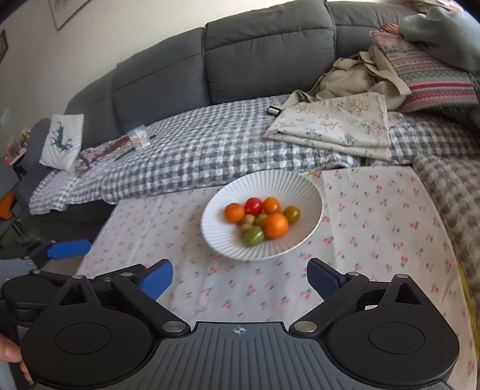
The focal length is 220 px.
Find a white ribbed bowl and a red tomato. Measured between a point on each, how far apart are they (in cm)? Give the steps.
White ribbed bowl: pixel (300, 186), depth ≈ 40.4 cm
Red tomato: pixel (253, 206), depth ≈ 39.9 cm
Gap across the image ≈ 9.5 cm
Depth gap = 40.4 - 39.9 = 0.5 cm
Distance = √(gap across the image² + depth gap²) = √(9.5² + 0.5²) = 9.5 cm
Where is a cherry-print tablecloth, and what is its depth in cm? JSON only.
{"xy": [375, 228], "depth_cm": 31.9}
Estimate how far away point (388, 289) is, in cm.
6.9
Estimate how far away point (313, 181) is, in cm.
43.0
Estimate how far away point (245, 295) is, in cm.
31.2
